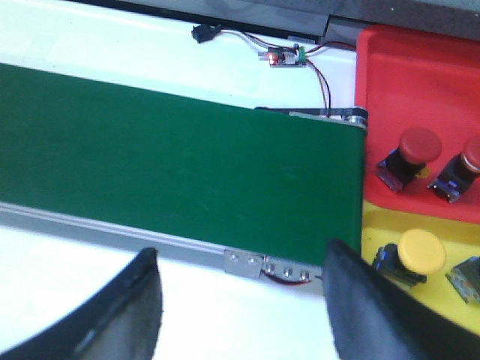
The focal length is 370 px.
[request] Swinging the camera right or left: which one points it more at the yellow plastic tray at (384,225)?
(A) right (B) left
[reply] (A) right
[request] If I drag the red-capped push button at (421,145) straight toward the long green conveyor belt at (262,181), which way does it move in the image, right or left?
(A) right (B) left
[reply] (B) left
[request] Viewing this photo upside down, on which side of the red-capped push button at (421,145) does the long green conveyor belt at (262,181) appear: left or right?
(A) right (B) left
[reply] (A) right
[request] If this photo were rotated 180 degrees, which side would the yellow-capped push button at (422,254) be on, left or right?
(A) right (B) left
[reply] (B) left
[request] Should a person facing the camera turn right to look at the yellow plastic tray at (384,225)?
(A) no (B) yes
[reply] (A) no
